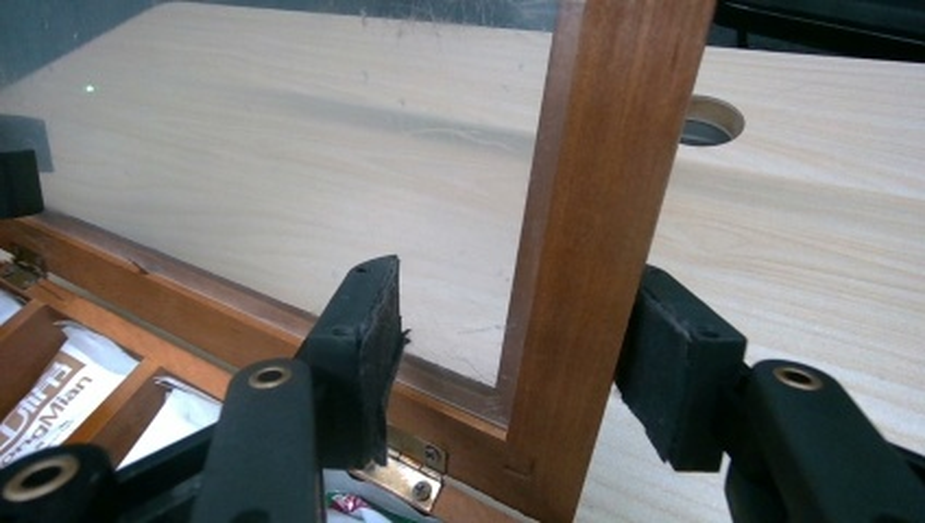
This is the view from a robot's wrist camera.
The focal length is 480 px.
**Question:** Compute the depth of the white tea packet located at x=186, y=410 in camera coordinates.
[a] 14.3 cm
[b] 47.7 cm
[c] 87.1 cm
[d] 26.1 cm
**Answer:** [a] 14.3 cm

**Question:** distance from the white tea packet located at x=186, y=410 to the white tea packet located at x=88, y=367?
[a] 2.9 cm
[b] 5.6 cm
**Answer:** [b] 5.6 cm

